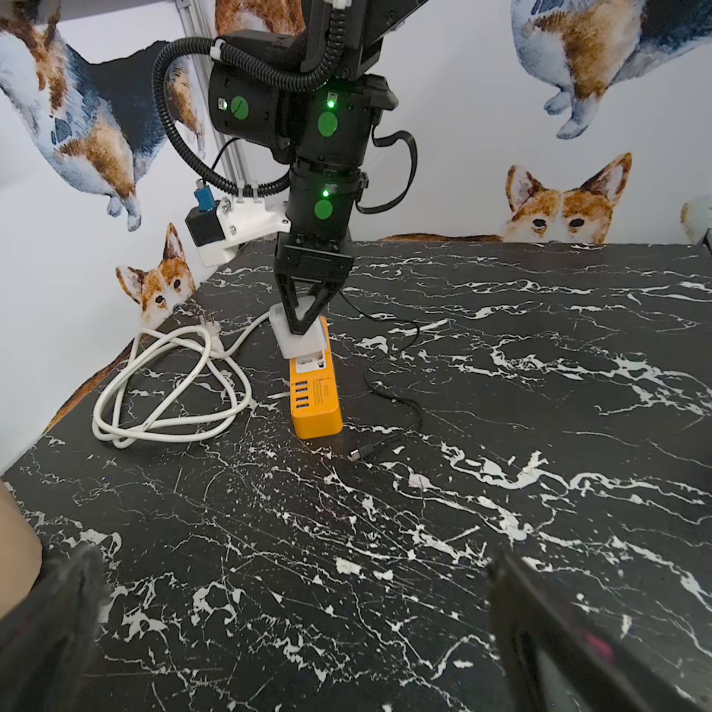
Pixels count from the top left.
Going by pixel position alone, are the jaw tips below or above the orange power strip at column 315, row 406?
below
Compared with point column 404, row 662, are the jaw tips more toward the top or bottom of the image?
top
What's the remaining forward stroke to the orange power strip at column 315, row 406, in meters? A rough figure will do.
roughly 0.27 meters
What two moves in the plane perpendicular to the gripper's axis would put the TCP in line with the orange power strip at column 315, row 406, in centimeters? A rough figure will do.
right: 2 centimeters and down: 14 centimeters
